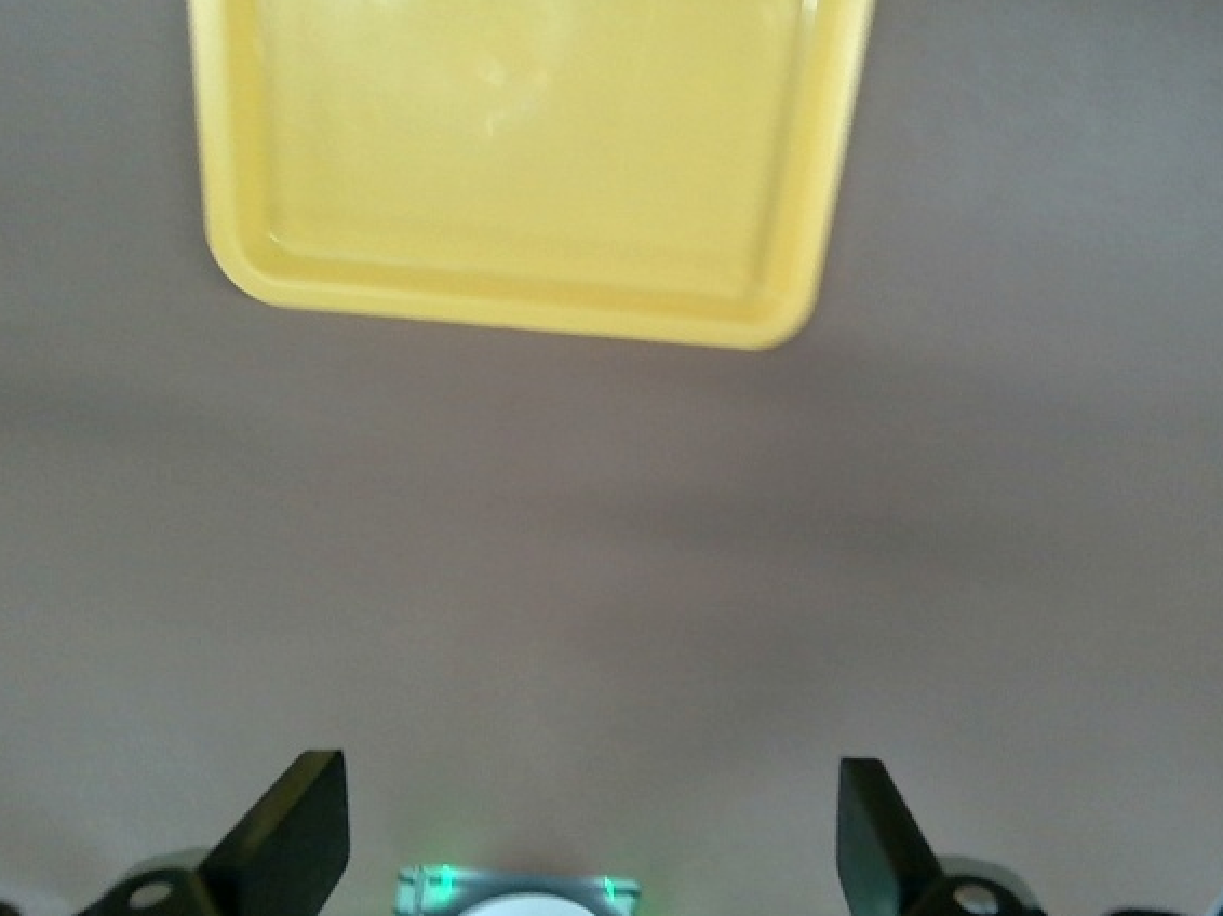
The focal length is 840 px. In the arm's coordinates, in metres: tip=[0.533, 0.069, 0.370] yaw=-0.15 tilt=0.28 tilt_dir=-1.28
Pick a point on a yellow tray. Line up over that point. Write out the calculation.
Yellow tray: at (556, 139)
Spot straight below the gripper: (555, 345)
Error right in the picture ≈ 0.006 m
Error up in the picture ≈ 0.117 m
Picture right, in the arm's axes = (cos(yaw), sin(yaw)) = (cos(-0.15), sin(-0.15)) = (0.989, -0.149)
Picture up, in the arm's axes = (-sin(yaw), cos(yaw)) = (0.149, 0.989)
Move = error right * picture right + error up * picture up = 0.006 * (0.989, -0.149) + 0.117 * (0.149, 0.989) = (0.023, 0.115) m
Goal = tip + move = (0.533, 0.069) + (0.023, 0.115) = (0.556, 0.184) m
Length of the move = sqrt(0.023^2 + 0.115^2) = 0.117 m
Lined up before the move (within 0.02 m)? 0.117 >= 0.02, so no
